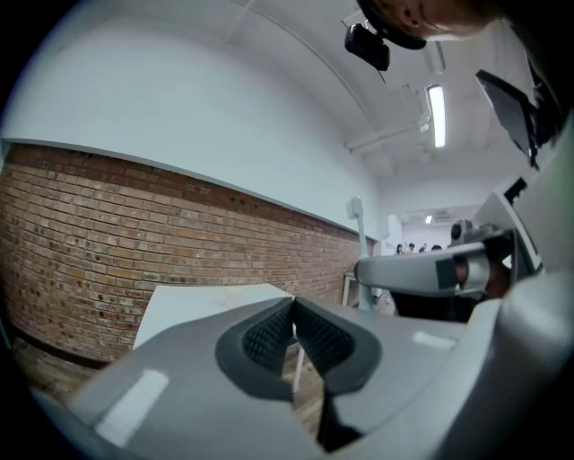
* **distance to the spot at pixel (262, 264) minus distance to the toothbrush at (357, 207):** 90.5 centimeters
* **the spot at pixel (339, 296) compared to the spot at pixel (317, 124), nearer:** the spot at pixel (317, 124)
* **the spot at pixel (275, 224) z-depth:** 113.7 centimeters
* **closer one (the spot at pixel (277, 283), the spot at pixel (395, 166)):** the spot at pixel (277, 283)
